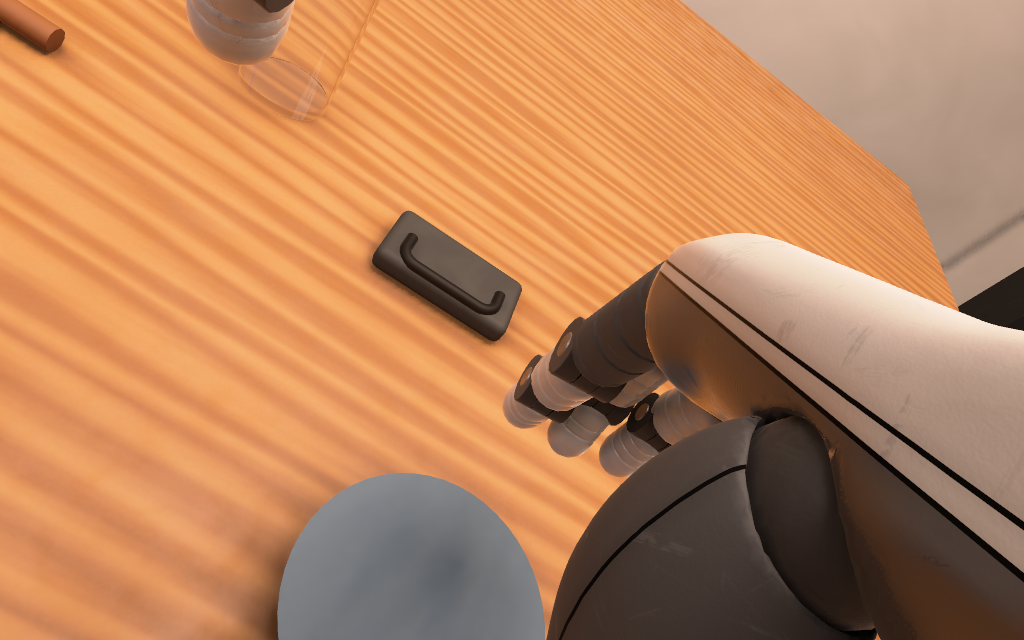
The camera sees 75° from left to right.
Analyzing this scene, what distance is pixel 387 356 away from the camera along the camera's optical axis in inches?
15.71

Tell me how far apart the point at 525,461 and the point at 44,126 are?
0.328 m

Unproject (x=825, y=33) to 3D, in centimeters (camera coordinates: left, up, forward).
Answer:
(-97.4, 89.0, 208.4)

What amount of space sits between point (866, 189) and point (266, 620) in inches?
46.78

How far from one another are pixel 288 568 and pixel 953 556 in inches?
9.85

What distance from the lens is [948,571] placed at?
2.85 inches

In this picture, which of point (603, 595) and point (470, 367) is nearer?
point (603, 595)

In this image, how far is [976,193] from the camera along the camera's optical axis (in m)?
2.277

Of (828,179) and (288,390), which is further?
(828,179)

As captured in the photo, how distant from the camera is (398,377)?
1.294 ft

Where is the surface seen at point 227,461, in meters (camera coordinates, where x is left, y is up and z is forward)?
(0.133, -0.066, 0.314)

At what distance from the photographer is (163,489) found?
292 millimetres

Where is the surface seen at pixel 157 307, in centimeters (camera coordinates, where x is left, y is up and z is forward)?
(17.9, 0.6, 34.0)

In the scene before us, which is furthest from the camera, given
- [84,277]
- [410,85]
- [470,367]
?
[410,85]

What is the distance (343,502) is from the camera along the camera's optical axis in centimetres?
29.6

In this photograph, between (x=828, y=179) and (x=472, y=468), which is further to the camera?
(x=828, y=179)

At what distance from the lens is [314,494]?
1.071 ft

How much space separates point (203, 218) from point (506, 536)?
247 millimetres

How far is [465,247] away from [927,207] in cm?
242.0

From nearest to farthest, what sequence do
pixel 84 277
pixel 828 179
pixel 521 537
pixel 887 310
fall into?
pixel 887 310, pixel 84 277, pixel 521 537, pixel 828 179

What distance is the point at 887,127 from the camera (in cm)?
221.3

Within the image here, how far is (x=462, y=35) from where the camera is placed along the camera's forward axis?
691mm

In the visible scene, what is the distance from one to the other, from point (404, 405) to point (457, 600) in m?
0.121
